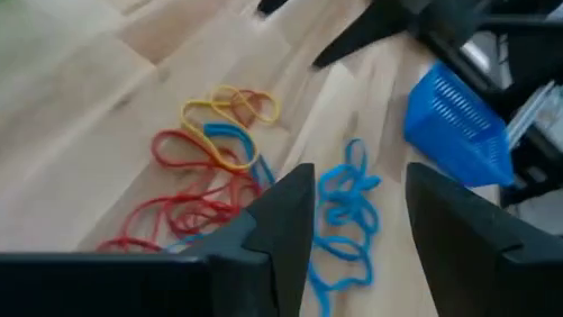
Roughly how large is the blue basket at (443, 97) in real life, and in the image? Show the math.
Physical size ≈ 16.9 cm
Opposite edges: (412, 90), (511, 182)
Apparent size = √((511 - 412)² + (182 - 90)²) = 135 px
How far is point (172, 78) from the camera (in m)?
0.293
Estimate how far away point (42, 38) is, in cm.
24.4
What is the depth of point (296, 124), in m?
0.353
